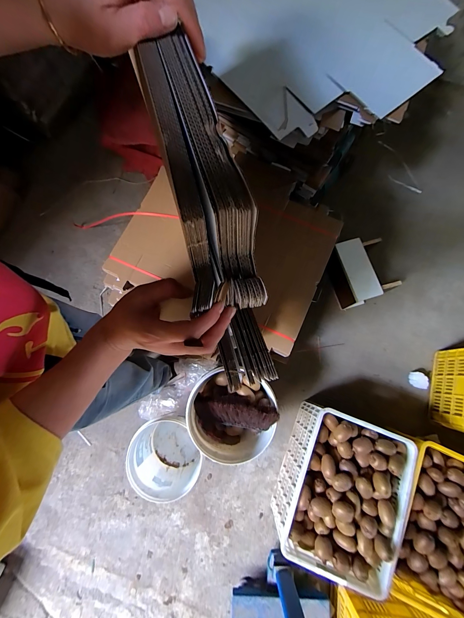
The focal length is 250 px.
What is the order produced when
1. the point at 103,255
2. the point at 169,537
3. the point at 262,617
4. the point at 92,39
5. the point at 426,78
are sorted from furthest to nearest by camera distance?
the point at 103,255 > the point at 169,537 > the point at 262,617 > the point at 426,78 > the point at 92,39

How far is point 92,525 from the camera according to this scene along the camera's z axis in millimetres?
1045

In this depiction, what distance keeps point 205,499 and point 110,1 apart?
4.369ft

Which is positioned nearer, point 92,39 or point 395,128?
point 92,39

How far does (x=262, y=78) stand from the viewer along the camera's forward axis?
2.392 ft

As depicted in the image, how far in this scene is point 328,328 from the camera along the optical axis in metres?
1.18

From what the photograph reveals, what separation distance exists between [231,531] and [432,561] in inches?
26.53

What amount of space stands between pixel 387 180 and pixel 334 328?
0.84 meters

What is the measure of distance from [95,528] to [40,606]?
0.33m

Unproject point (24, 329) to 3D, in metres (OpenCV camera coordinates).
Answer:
(-0.238, 0.024, 0.292)

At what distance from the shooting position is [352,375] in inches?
44.70

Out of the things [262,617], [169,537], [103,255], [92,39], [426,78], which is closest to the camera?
[92,39]

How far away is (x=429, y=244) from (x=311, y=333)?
78.1 centimetres

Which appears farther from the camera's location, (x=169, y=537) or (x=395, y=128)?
(x=395, y=128)

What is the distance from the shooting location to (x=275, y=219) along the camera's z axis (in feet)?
3.53

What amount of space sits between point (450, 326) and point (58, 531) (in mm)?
1887

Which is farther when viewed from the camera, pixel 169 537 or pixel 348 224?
pixel 348 224

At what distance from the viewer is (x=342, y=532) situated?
2.612ft

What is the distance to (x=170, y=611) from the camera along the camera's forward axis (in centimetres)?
95.2

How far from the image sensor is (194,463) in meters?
1.06

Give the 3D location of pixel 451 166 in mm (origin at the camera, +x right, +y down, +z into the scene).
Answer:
(1171, -758, 1357)

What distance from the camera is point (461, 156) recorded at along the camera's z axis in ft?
4.42

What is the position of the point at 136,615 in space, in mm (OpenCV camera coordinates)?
(-360, 1160, 962)
